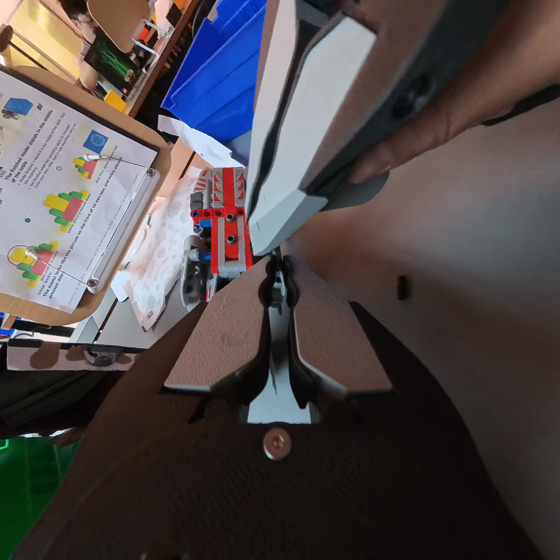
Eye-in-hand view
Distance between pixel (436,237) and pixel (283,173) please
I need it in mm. about 125 mm
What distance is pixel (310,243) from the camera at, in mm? about 222 mm
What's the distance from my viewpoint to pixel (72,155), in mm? about 352 mm
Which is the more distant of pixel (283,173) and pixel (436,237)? pixel (436,237)
